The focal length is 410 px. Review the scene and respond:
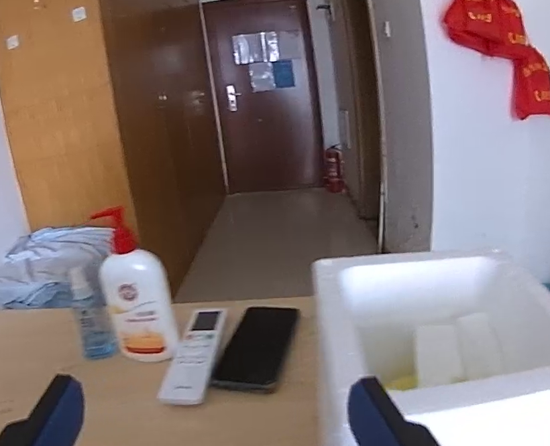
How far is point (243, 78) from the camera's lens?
12.895ft

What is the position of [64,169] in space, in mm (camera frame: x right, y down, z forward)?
(-937, -263, 1680)

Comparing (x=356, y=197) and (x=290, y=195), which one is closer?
(x=356, y=197)

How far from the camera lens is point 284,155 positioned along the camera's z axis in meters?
4.167

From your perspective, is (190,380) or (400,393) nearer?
(400,393)

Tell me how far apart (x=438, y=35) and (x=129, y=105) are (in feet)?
4.476

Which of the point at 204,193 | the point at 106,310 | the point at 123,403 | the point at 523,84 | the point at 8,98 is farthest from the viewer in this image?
the point at 204,193

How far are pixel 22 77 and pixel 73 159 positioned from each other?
0.480 m

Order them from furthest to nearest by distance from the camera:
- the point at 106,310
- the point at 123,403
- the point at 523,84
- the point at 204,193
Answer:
the point at 204,193, the point at 523,84, the point at 106,310, the point at 123,403

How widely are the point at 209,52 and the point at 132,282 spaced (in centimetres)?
387.4

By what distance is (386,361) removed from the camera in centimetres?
34.0

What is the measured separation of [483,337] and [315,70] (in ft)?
12.962

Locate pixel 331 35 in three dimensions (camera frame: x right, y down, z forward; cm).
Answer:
(57.9, -180.3, 363.7)

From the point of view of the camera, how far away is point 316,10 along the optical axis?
3.699 metres

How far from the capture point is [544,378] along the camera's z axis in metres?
0.173

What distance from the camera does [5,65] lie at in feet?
4.949

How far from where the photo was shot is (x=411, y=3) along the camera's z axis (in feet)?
4.717

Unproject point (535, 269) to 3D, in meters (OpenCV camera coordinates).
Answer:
(1.259, 0.177, 1.675)

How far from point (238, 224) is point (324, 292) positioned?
10.174ft

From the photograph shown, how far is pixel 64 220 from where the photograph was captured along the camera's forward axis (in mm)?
1761

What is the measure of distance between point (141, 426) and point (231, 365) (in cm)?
12.4

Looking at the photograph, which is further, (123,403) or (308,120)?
(308,120)

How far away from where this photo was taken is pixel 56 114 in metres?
1.597
